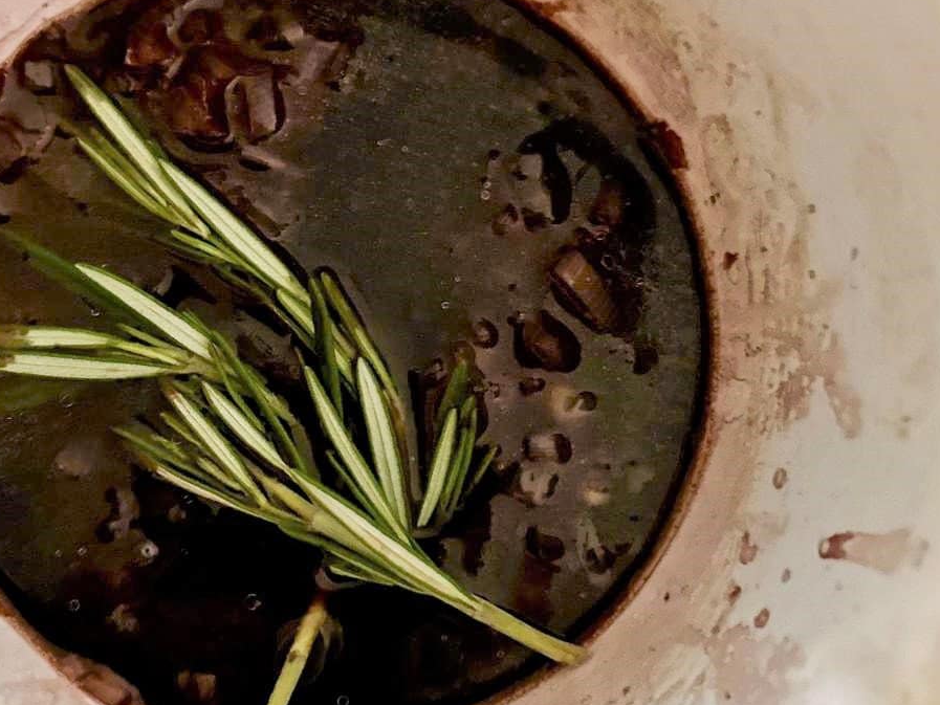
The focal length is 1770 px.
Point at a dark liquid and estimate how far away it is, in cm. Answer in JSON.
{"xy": [432, 269], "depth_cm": 24.4}
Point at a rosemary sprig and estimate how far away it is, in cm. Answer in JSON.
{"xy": [248, 413], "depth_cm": 22.8}
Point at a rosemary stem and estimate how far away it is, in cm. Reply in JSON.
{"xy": [281, 692], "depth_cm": 22.7}
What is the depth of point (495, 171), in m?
0.247
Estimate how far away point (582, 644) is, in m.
0.238
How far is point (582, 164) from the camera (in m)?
0.245
